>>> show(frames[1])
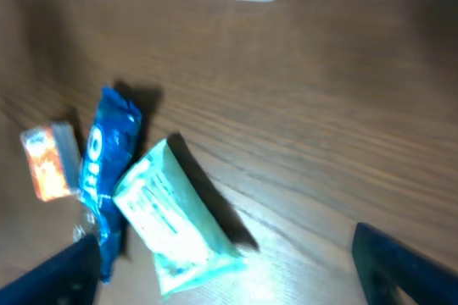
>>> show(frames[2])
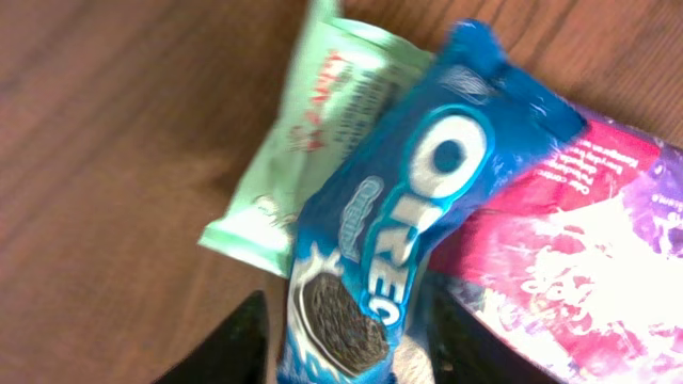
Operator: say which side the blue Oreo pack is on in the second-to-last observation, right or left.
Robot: left
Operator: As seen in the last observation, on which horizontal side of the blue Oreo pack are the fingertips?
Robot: left
